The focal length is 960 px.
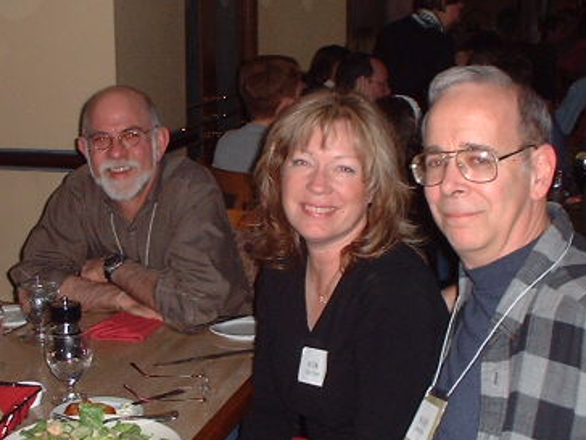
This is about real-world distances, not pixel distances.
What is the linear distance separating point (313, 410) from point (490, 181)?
0.75m

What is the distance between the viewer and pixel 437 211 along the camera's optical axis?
155 centimetres

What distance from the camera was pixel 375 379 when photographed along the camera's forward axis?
1867 mm

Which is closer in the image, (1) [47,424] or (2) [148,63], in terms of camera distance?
(1) [47,424]

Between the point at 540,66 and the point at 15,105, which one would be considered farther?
the point at 540,66

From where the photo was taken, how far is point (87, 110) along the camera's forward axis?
2782mm

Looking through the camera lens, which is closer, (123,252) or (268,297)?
(268,297)

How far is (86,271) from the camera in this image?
105 inches

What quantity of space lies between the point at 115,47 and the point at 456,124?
2.95 m

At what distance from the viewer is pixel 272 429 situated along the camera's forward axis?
204 centimetres

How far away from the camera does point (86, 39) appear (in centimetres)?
422

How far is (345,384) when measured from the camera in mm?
1959

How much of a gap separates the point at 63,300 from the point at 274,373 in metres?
0.53

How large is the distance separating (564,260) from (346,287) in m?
0.63

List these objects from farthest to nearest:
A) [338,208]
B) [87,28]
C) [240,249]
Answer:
[87,28], [240,249], [338,208]

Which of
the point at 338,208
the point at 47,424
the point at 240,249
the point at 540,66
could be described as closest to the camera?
the point at 47,424

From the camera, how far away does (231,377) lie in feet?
6.86

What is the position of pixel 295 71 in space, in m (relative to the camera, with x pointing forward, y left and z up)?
(4.24, -0.01, 0.65)

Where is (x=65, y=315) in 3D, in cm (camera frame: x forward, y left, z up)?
(220, 52, -22)

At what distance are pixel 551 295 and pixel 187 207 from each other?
58.2 inches

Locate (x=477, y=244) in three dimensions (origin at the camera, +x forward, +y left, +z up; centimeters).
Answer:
(150, -29, -4)

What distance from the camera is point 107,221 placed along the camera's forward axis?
9.11 feet

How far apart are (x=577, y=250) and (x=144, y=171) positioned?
5.05 feet
